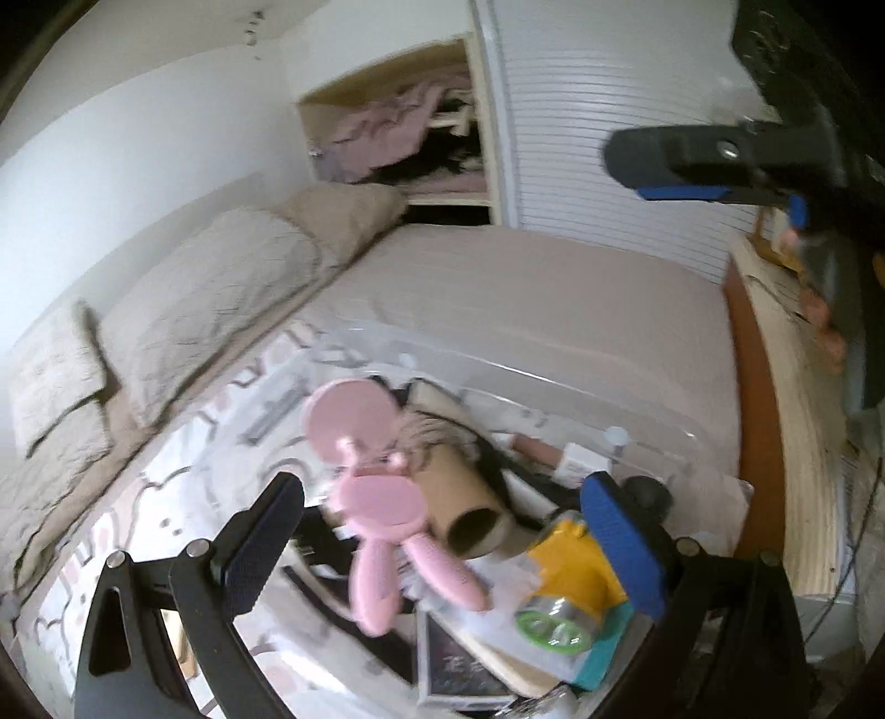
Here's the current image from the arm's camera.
> How broad is the cardboard tube near (468, 535)? Measure in cm.
Around 4.3 cm, I'd say.
> Along the viewing direction, how far away is the cardboard tube near (468, 535)? Measure in cm.
Around 19.2 cm.
